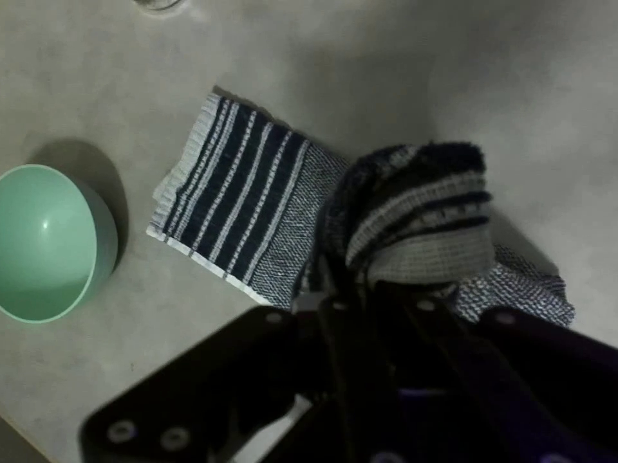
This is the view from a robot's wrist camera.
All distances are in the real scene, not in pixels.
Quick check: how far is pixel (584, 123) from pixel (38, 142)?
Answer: 54.1 cm
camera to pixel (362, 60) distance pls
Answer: 42.3 cm
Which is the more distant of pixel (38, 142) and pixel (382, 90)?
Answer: Pixel (38, 142)
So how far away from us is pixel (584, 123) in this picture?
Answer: 38.0 cm
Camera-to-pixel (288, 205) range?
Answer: 42.8 cm
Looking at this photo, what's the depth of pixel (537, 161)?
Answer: 38.9 cm
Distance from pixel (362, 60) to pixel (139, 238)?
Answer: 28.4 cm
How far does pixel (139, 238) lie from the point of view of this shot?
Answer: 48.9 cm
